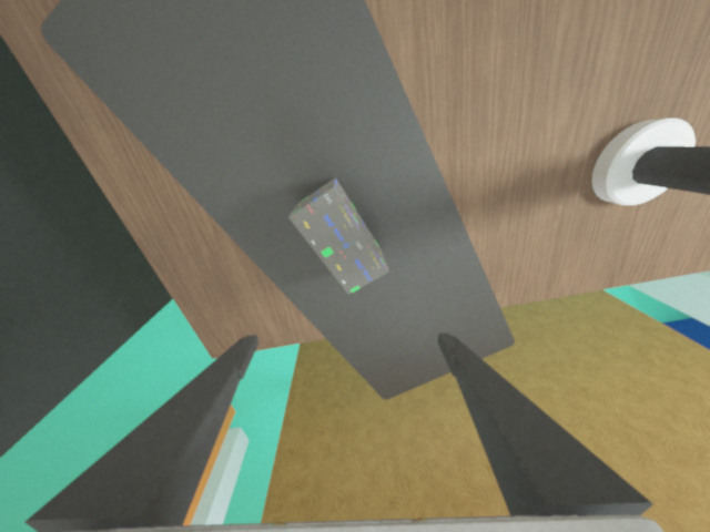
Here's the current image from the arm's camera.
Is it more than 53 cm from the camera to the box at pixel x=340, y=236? nope
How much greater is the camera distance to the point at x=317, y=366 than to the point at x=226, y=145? 51.0 cm
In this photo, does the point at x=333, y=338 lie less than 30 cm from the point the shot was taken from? nope
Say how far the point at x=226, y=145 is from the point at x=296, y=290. 19.4 cm
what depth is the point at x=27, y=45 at 22.0 cm
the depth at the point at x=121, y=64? 22.8 cm
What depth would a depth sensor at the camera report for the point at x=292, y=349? 156.1 cm
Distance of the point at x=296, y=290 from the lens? 34.8 cm
